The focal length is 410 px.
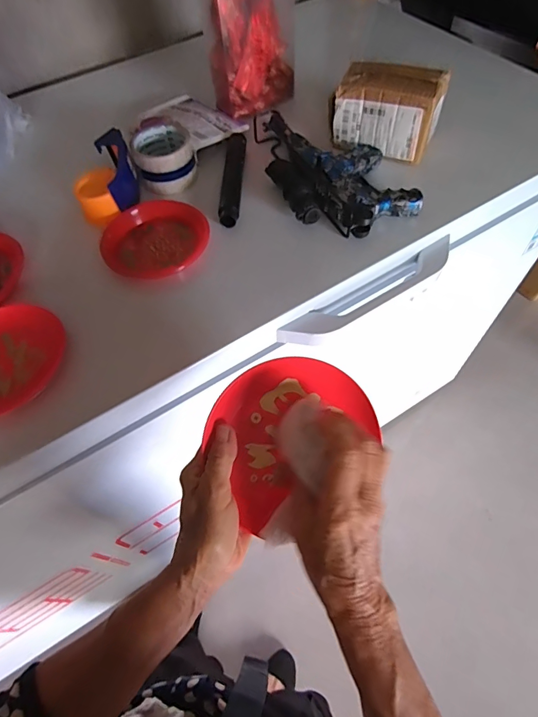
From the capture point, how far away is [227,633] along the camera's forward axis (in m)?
1.091

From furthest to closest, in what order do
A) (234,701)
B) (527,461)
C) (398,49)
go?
(527,461) > (398,49) > (234,701)

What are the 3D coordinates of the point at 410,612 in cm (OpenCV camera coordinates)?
(44.7, 80.4, 129.7)

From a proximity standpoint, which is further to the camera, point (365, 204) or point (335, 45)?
point (335, 45)

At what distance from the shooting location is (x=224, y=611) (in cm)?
111.4

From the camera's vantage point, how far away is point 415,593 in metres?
1.312

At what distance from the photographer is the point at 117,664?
27.8 cm

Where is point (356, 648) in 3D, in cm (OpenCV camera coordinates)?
(5.8, 19.3, 27.2)

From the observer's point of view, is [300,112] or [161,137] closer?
[161,137]

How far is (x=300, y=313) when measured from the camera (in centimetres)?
52.1

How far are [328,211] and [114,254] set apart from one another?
0.300 m

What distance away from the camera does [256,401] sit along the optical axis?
0.344 meters

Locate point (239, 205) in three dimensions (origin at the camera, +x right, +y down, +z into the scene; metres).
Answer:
(-0.043, -0.219, 0.584)

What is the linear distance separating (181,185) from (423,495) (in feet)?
4.084

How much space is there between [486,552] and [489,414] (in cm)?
41.8

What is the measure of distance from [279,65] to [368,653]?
0.807m

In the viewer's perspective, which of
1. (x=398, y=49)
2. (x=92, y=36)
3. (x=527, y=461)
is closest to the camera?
(x=92, y=36)

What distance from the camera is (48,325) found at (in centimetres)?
48.4

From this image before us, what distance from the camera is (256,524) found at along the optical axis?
0.337 meters

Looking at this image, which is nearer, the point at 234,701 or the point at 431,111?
the point at 234,701

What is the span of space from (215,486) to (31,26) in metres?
0.974

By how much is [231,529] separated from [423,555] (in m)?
1.279

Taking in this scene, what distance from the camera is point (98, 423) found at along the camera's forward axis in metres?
0.451
